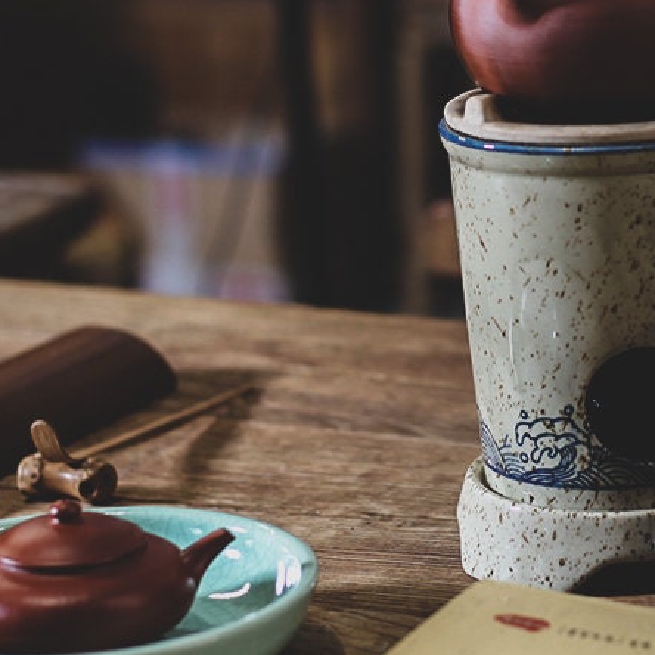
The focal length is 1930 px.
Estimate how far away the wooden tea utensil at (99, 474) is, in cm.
94.9
